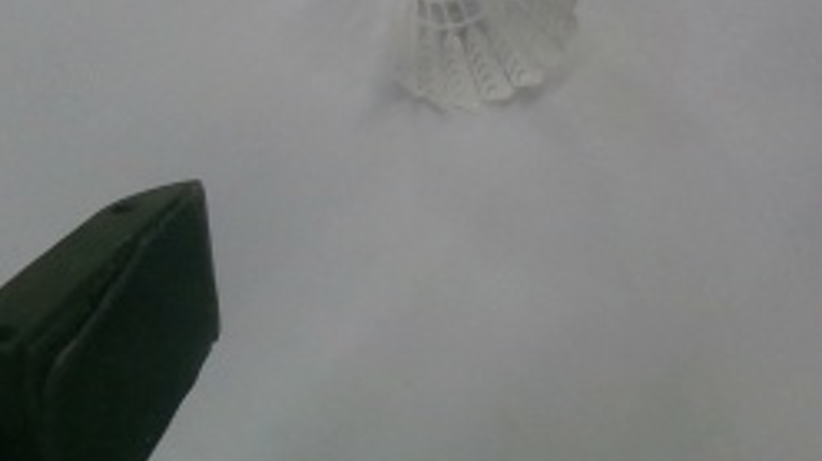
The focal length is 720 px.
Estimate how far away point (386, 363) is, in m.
0.204
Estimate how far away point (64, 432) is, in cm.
6.3
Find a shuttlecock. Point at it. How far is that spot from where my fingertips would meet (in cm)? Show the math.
Where the fingertips would meet: pixel (519, 217), depth ≈ 11.4 cm
Shuttlecock: pixel (475, 21), depth ≈ 26.7 cm
Ahead = object depth - fingertip depth = 26.7 - 11.4 = 15.3 cm
Right of the fingertips ≈ -0.3 cm
Down from the fingertips ≈ -6.2 cm
Distance = sqrt(ahead^2 + right^2 + down^2) = sqrt(15.3^2 + (-0.3)^2 + (-6.2)^2) = 16.5 cm
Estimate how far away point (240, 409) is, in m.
0.187
